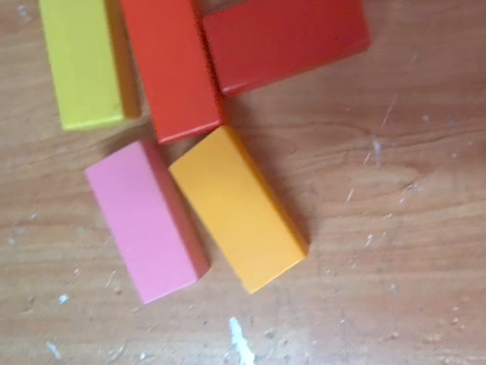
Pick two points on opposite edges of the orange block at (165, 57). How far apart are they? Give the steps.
True span ≈ 3.1 cm
Opposite edges: (137, 64), (205, 48)
Span in pixels = √((205 − 137)² + (64 − 48)²) = 70 px
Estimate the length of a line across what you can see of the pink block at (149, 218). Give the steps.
True span ≈ 3.3 cm
Opposite edges: (112, 235), (183, 204)
Span in pixels = √((183 − 112)² + (235 − 204)²) = 77 px
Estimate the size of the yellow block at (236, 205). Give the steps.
True span ≈ 6.2 cm
Opposite edges: (196, 145), (281, 273)
Span in pixels = √((281 − 196)² + (273 − 145)²) = 154 px
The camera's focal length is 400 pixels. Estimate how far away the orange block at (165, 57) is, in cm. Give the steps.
Distance from the camera = focal length × true span / span in pixels = 400 × 3.1 / 70 = 17.7 cm
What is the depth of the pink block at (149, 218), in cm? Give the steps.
Distance from the camera = focal length × true span / span in pixels = 400 × 3.3 / 77 = 17.1 cm
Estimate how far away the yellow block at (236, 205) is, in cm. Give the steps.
Distance from the camera = focal length × true span / span in pixels = 400 × 6.2 / 154 = 16.1 cm
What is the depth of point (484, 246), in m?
0.17
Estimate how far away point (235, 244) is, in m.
0.17
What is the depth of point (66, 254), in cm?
20.0
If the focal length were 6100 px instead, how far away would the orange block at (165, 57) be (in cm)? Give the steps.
Distance from the camera = focal length × true span / span in pixels = 6100 × 3.1 / 70 = 270.1 cm
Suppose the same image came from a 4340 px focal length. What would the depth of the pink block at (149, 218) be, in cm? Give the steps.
Distance from the camera = focal length × true span / span in pixels = 4340 × 3.3 / 77 = 186.0 cm
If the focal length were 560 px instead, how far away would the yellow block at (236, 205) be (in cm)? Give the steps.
Distance from the camera = focal length × true span / span in pixels = 560 × 6.2 / 154 = 22.5 cm
